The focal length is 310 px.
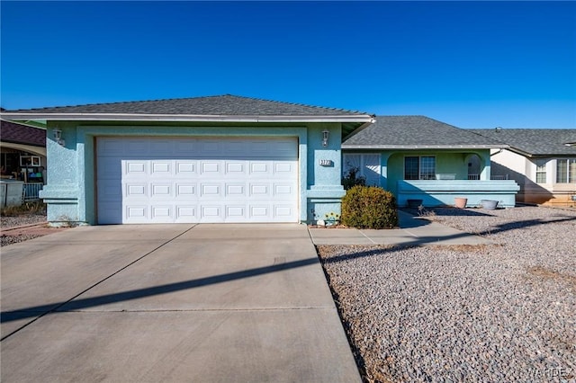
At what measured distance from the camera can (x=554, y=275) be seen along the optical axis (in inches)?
187

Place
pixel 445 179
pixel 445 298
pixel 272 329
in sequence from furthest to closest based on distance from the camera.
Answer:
pixel 445 179 → pixel 445 298 → pixel 272 329

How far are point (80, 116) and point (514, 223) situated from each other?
514 inches

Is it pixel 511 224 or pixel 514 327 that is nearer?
pixel 514 327

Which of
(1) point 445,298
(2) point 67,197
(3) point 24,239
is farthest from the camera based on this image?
(2) point 67,197

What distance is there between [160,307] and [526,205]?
1932 cm

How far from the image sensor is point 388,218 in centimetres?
827

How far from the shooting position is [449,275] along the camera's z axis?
469 centimetres

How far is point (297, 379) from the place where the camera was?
237 centimetres

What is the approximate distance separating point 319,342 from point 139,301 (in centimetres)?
226

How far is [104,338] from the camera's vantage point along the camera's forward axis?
295 centimetres

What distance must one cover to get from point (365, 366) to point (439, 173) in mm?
16114

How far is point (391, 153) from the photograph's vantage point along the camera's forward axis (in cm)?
1584

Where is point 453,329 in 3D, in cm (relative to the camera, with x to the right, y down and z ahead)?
(165, 138, 310)

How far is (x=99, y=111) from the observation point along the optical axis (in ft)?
28.1

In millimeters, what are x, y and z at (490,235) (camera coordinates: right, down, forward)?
(5094, 1100, 7840)

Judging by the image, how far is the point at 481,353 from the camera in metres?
2.70

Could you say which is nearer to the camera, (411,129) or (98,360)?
(98,360)

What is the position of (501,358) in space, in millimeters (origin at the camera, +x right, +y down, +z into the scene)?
(1807, 1411, 2629)

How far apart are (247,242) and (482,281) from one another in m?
4.35

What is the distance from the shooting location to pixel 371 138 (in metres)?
16.4

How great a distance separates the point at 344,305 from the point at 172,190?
6829 mm

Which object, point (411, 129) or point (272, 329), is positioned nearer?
point (272, 329)
